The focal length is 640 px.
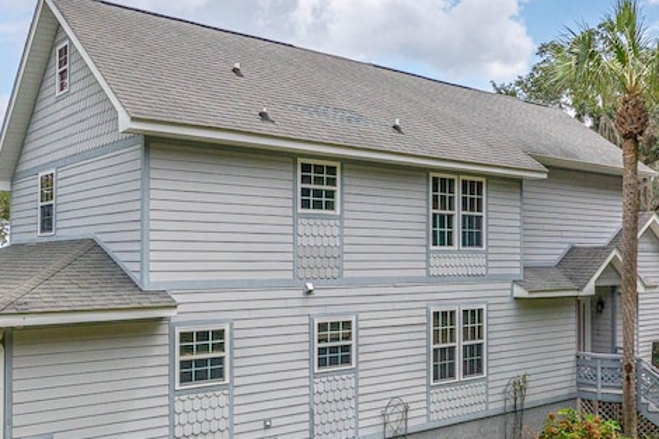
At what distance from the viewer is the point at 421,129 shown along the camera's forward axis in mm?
12573

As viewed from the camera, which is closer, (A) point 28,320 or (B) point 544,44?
(A) point 28,320

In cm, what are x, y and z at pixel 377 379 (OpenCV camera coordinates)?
(84, 276, 1105)

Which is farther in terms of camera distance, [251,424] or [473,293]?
[473,293]

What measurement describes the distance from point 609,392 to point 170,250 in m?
10.3

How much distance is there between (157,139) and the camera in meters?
8.71

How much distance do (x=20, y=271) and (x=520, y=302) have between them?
9539mm

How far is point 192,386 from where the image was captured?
8.84 metres

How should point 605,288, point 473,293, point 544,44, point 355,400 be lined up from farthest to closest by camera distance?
point 544,44
point 605,288
point 473,293
point 355,400

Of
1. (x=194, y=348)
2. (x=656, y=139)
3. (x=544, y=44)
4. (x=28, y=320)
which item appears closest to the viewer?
(x=28, y=320)

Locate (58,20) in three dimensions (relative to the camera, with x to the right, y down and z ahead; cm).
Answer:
(-445, -326, 1056)

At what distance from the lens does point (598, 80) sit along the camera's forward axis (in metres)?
12.4

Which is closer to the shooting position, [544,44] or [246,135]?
[246,135]

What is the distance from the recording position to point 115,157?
30.6 feet

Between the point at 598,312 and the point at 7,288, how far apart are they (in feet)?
43.0

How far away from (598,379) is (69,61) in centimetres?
1243

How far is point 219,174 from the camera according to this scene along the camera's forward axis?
9.30m

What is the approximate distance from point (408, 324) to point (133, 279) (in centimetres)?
514

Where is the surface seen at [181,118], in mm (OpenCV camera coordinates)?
(-1981, -1351, 8614)

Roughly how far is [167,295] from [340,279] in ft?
10.3

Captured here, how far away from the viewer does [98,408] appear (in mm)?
8068

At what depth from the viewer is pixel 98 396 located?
8.09 m

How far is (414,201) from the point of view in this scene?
1179 cm
